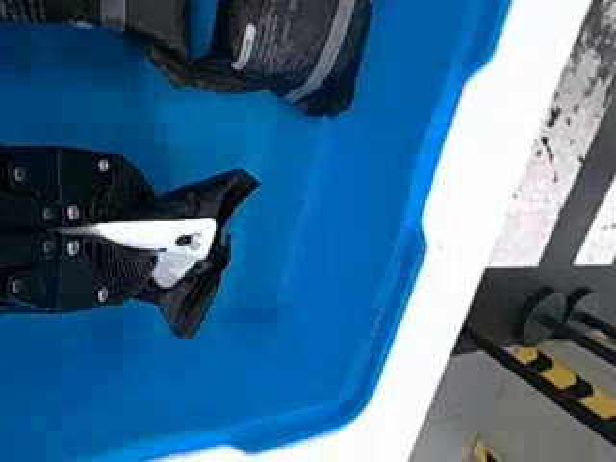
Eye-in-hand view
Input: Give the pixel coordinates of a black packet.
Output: [193, 307]
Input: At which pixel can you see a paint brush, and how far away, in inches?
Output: I can't answer that: there isn't a paint brush in the photo.
